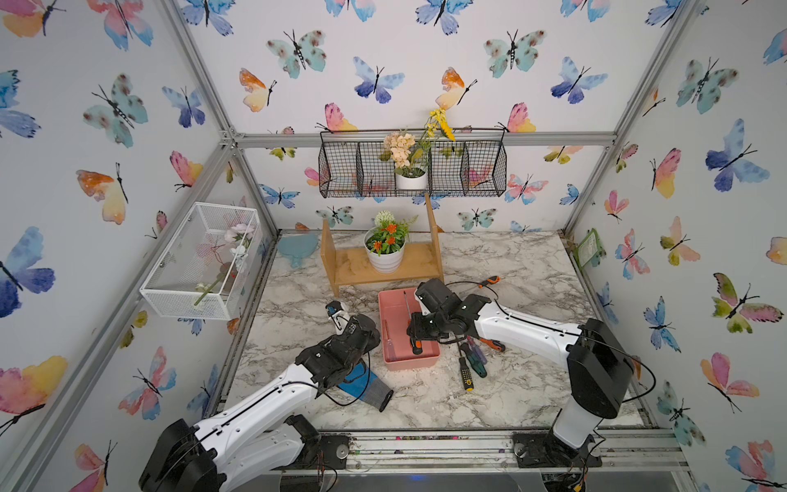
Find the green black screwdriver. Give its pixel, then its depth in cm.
(474, 363), 87.0 cm
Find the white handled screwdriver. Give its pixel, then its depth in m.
(390, 354), 0.906 m
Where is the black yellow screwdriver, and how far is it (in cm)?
(468, 378), 84.7 cm
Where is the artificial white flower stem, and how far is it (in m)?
(239, 232), 0.769 m
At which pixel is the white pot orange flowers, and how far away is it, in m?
(385, 242), 0.901 m
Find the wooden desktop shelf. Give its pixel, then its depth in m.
(421, 261), 1.049 m
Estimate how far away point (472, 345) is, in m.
0.92
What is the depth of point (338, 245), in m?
1.19
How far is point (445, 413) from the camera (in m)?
0.81
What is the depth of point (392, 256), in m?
0.92
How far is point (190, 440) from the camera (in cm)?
44.7
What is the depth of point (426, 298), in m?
0.68
